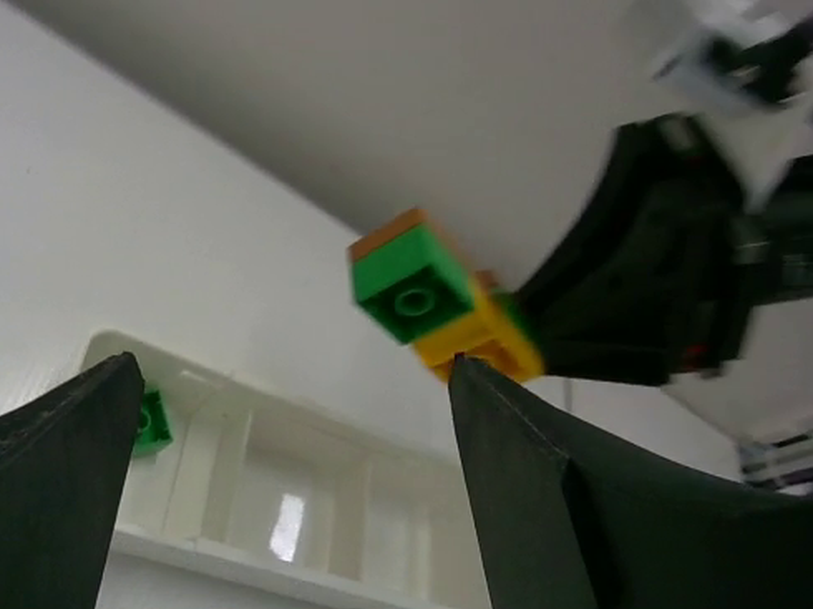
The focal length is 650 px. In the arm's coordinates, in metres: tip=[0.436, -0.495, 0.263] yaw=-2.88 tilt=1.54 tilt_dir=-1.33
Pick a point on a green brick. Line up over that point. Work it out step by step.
Green brick: pixel (412, 287)
Spot straight below the gripper: (58, 594)
Gap right in the image ≈ 0.055 m
Gap up in the image ≈ 0.060 m
Image right, in the arm's axes = (cos(yaw), sin(yaw)) = (cos(-2.88), sin(-2.88)) = (-0.966, -0.259)
Image up, in the arm's axes = (-sin(yaw), cos(yaw)) = (0.259, -0.966)
Move = gap right * image right + gap up * image up = 0.055 * (-0.966, -0.259) + 0.060 * (0.259, -0.966) = (-0.038, -0.072) m
Target = tip + move = (0.436, -0.495) + (-0.038, -0.072) = (0.398, -0.567) m
Distance to move = sqrt((-0.038)^2 + (-0.072)^2) = 0.081 m
Lined up before the move (within 0.02 m)? 0.081 >= 0.02, so no
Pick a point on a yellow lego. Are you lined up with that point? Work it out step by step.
Yellow lego: pixel (483, 334)
Spot straight below the gripper: (58, 594)
Gap right in the image ≈ 0.094 m
Gap up in the image ≈ 0.059 m
Image right, in the arm's axes = (cos(yaw), sin(yaw)) = (cos(-2.88), sin(-2.88)) = (-0.966, -0.259)
Image up, in the arm's axes = (-sin(yaw), cos(yaw)) = (0.259, -0.966)
Move = gap right * image right + gap up * image up = 0.094 * (-0.966, -0.259) + 0.059 * (0.259, -0.966) = (-0.076, -0.081) m
Target = tip + move = (0.436, -0.495) + (-0.076, -0.081) = (0.360, -0.576) m
Distance to move = sqrt((-0.076)^2 + (-0.081)^2) = 0.111 m
Lined up (within 0.02 m)? 0.111 >= 0.02, so no
